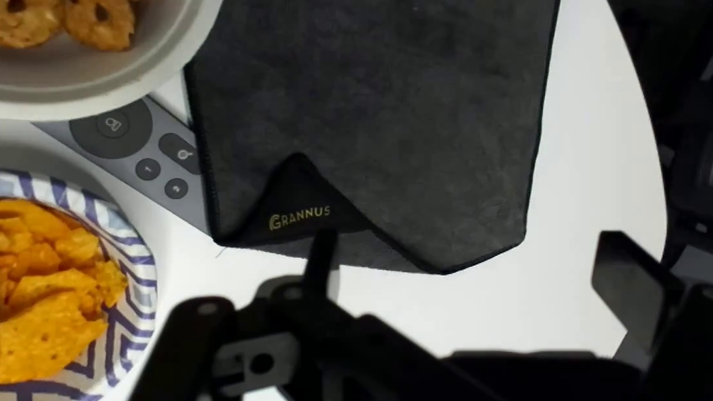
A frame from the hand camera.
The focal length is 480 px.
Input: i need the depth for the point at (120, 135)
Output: 26.2 centimetres
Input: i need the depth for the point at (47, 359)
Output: 27.2 centimetres
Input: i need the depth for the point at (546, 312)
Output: 56.3 centimetres
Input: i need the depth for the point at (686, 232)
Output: 118.0 centimetres
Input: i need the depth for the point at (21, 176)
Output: 22.2 centimetres
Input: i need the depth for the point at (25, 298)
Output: 26.1 centimetres
